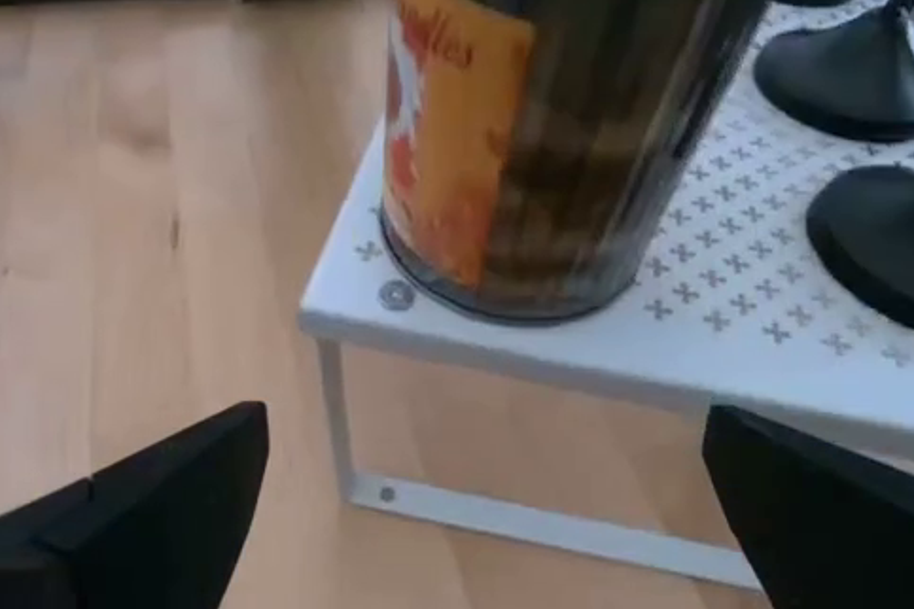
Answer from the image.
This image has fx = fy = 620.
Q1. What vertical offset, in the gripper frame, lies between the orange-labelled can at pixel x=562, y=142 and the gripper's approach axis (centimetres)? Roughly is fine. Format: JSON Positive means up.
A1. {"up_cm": 5}

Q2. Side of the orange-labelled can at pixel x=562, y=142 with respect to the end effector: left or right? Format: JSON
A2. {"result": "right"}

